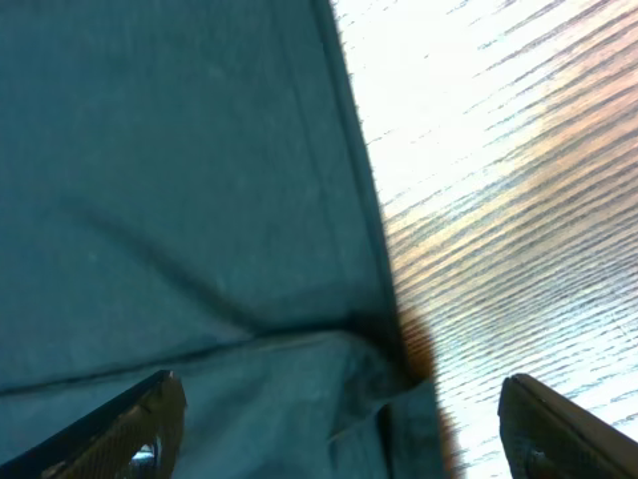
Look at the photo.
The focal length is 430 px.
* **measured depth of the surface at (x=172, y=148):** 21 centimeters.
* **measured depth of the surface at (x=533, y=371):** 18 centimeters.
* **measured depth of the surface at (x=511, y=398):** 9 centimeters.
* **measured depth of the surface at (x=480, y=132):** 17 centimeters.
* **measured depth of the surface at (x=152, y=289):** 24 centimeters.
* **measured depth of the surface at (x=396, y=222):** 19 centimeters.
